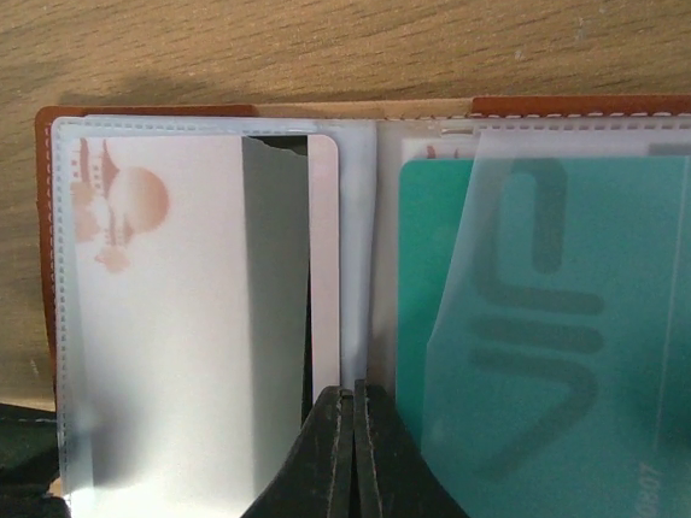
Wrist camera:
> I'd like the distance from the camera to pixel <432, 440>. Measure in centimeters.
8.5 cm
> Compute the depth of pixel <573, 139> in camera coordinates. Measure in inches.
2.8 in
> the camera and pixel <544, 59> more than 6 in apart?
nope
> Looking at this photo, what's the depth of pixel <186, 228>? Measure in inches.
3.7 in
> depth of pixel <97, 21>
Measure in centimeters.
11.0 cm
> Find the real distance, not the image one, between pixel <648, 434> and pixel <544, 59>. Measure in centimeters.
6.4 cm
